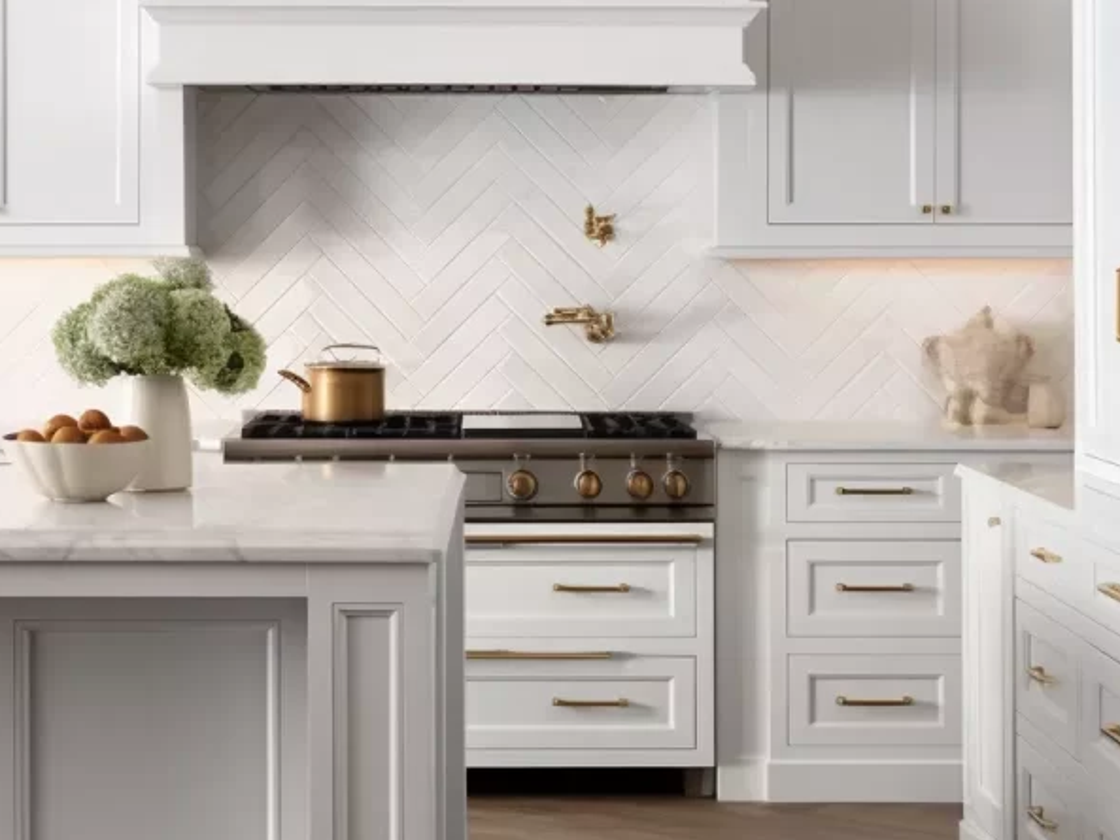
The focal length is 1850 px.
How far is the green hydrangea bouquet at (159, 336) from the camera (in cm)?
310.0
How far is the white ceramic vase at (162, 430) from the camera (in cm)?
315.8
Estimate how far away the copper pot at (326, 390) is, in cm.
485.9
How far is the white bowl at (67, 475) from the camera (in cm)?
299.0
